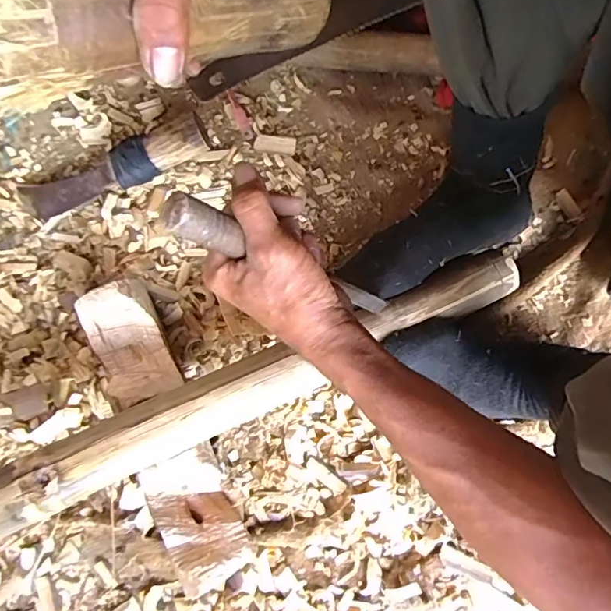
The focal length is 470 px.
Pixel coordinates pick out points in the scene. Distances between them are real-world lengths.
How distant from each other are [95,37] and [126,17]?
0.060 ft

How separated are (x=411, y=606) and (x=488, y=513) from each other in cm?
26.9

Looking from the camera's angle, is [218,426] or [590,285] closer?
[218,426]

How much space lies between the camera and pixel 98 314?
48.4 centimetres

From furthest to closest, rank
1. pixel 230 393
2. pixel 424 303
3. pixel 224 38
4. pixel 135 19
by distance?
pixel 424 303 → pixel 230 393 → pixel 224 38 → pixel 135 19

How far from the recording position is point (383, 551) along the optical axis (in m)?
0.479

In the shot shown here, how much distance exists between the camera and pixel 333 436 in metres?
0.499

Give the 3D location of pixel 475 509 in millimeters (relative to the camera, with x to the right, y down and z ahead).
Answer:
(93, 112, 260)

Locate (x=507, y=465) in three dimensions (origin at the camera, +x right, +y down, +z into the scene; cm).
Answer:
(11.2, 8.9, 26.2)

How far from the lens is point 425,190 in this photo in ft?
1.823

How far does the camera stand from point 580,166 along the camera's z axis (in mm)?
554

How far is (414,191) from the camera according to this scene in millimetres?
556

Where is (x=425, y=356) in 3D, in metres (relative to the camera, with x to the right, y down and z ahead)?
(0.114, 0.048, 0.449)

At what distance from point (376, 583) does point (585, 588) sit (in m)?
0.288

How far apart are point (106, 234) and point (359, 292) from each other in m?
0.311

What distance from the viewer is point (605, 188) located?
514 millimetres

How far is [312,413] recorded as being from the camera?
503 millimetres

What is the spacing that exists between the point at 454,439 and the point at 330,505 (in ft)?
0.819

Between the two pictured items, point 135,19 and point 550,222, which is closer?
point 135,19

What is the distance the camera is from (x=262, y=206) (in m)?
0.295

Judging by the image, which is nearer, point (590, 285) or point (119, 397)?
point (119, 397)

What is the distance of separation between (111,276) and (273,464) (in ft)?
0.885

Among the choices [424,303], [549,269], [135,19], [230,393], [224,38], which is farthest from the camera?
[549,269]
